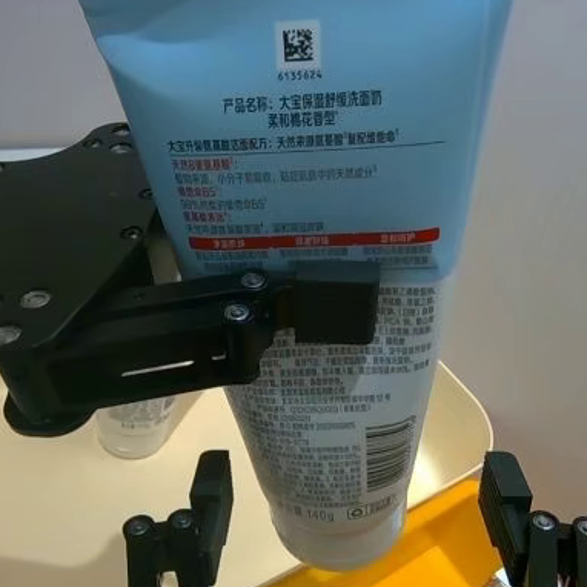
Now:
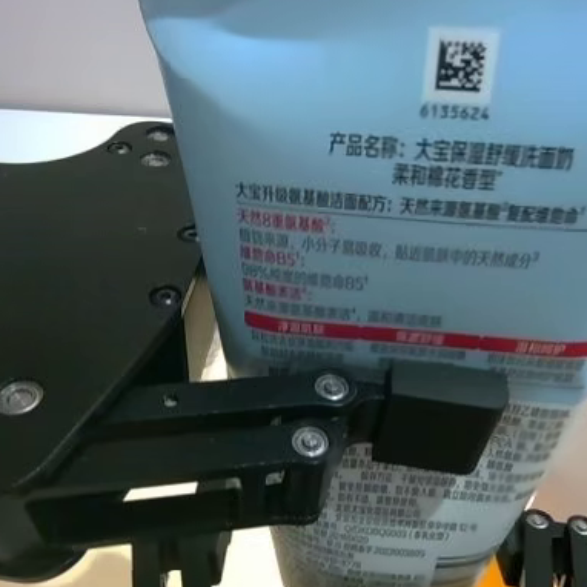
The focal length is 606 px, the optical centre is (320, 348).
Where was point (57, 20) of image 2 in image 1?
[23, 59]
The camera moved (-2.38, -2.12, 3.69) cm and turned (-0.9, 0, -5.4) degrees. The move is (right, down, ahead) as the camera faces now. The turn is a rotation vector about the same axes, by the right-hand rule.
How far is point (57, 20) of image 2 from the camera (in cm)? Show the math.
Same point in image 1: (23, 59)
Lens distortion: small
Without the rotation = (23, 59) rotated by (0.9, 0, 5.4) degrees = (50, 20)
Shift in x = 50 - 57 = -7 px, too small to triangulate
Estimated depth ≈ 54.3 cm
